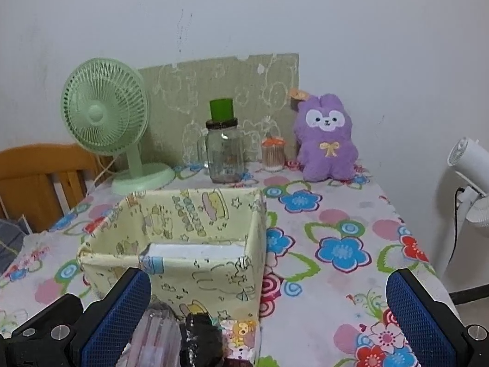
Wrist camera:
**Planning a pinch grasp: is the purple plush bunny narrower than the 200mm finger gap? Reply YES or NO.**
YES

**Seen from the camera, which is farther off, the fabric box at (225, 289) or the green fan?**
green fan

